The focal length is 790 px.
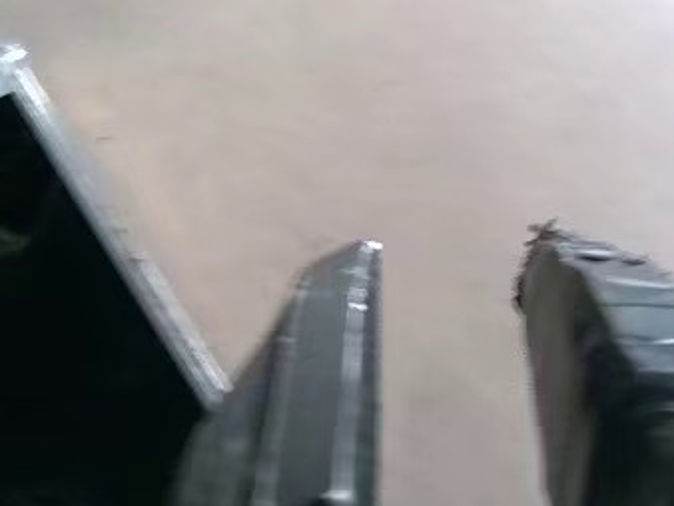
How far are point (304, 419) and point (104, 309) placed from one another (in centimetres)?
8.2

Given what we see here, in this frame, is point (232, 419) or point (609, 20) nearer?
point (232, 419)

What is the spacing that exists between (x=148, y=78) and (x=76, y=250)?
4.8cm

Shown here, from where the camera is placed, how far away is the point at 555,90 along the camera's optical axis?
165 millimetres

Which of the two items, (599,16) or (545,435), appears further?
(599,16)

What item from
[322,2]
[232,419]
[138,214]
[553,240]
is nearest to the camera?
[232,419]

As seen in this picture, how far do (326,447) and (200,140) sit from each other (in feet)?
0.363

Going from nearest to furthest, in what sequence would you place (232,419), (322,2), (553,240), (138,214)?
(232,419) < (553,240) < (138,214) < (322,2)

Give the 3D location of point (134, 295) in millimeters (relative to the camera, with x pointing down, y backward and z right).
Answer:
(7, -139, -35)

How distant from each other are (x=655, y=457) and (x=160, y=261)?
0.331ft

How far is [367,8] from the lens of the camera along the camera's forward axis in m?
0.185

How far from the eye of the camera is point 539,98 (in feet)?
0.537

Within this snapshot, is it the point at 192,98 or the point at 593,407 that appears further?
the point at 192,98

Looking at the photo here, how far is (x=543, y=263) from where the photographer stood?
0.087 meters

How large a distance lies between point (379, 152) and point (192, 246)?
0.041 metres

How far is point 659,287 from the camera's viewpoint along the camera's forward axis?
77 millimetres

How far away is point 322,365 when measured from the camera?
0.070m

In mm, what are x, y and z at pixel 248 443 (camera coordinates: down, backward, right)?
(15, -64, -7)

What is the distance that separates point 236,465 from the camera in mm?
63

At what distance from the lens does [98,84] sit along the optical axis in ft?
0.568

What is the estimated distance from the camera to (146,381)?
0.420 feet

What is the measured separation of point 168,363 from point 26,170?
0.056 metres

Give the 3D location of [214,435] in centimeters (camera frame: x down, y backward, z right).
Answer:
(1.5, -6.7, -1.0)
